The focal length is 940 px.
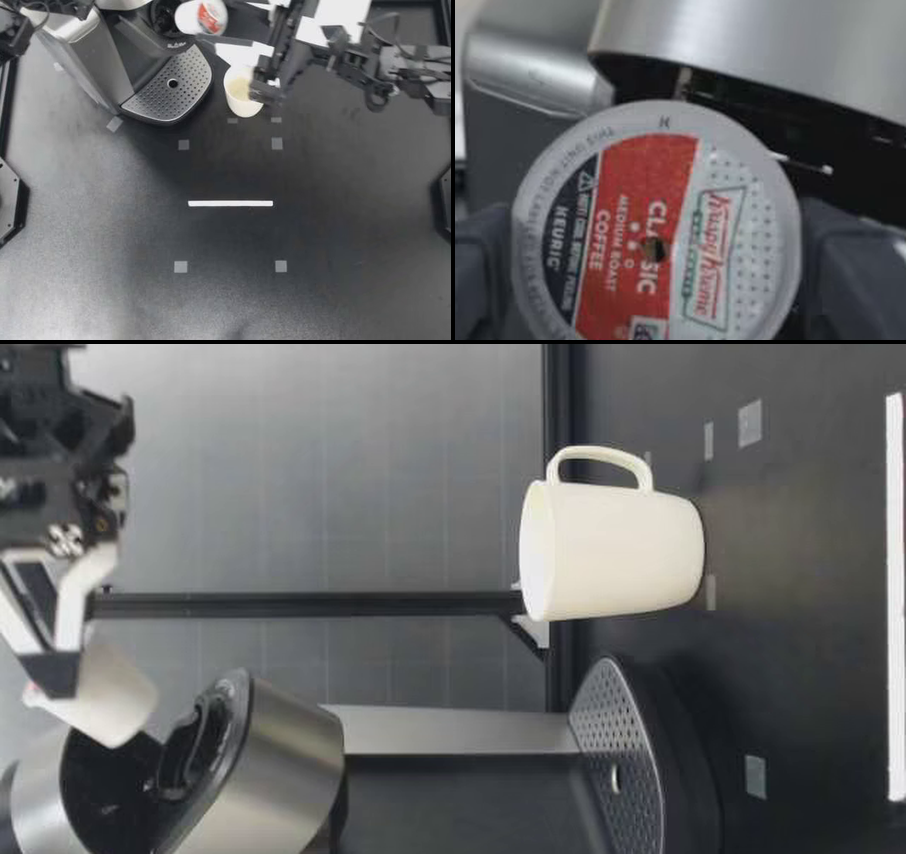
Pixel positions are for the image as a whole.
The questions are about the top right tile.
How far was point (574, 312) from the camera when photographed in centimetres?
12.5

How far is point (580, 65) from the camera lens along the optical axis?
300 mm

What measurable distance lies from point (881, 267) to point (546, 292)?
0.050 meters

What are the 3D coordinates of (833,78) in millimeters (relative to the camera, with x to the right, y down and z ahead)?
(33, -20, 205)

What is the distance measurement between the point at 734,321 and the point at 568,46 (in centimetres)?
19.5

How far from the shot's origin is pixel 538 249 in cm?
12.6

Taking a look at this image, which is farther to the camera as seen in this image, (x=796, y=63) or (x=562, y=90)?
(x=562, y=90)

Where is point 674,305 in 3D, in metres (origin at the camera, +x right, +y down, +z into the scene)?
(-0.001, 0.018, 0.123)

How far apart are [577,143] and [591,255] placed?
0.015m

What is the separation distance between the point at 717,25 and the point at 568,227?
0.315 ft

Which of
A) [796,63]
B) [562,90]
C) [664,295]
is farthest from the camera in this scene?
[562,90]

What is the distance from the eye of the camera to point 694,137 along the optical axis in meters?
0.125

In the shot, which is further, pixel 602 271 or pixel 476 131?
pixel 476 131

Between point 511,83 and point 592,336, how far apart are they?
0.631 ft

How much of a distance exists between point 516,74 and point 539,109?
0.045 ft

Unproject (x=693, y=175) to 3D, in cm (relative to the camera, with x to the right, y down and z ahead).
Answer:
(0.2, 0.1, 12.5)

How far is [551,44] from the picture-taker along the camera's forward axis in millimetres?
304

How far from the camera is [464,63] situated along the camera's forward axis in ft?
1.018

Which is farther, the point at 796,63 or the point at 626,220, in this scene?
the point at 796,63

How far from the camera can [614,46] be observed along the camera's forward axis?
224mm

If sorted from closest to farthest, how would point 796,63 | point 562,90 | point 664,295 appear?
point 664,295 → point 796,63 → point 562,90

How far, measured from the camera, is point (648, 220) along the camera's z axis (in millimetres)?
125

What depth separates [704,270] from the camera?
0.123 metres
